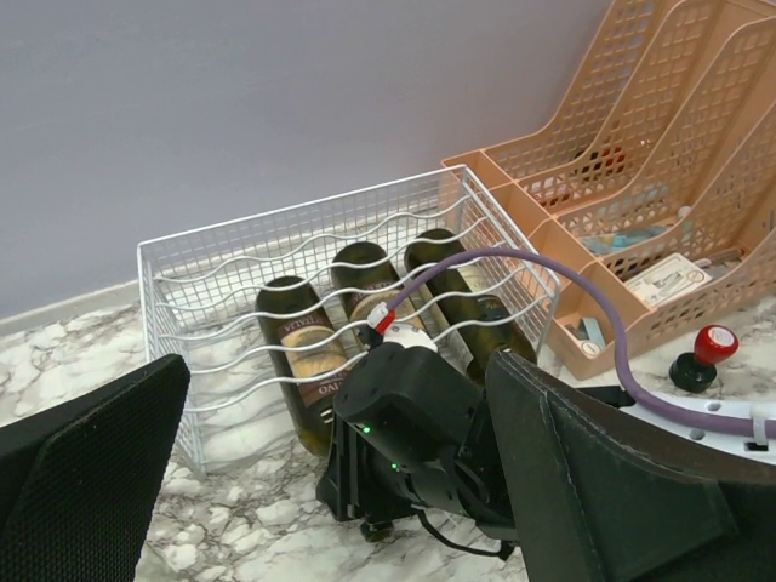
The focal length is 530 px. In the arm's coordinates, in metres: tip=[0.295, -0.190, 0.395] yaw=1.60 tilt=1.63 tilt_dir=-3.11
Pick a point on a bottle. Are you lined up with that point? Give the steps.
Bottle: at (294, 332)
Going straight down, the gripper lands: below the picture
Gap right in the picture ≈ -0.067 m
Gap up in the picture ≈ 0.257 m
Picture right, in the arm's axes = (cos(yaw), sin(yaw)) = (cos(1.60), sin(1.60)) = (-0.029, 1.000)
Picture up, in the arm's axes = (-sin(yaw), cos(yaw)) = (-1.000, -0.029)
Move = gap right × picture right + gap up × picture up = -0.067 × (-0.029, 1.000) + 0.257 × (-1.000, -0.029) = (-0.255, -0.074) m
Target = tip + move = (0.295, -0.190) + (-0.255, -0.074) = (0.040, -0.264) m
Length of the move = √((-0.255)² + (-0.074)²) = 0.266 m
Lined up (within 0.02 m)? 0.266 ≥ 0.02, so no
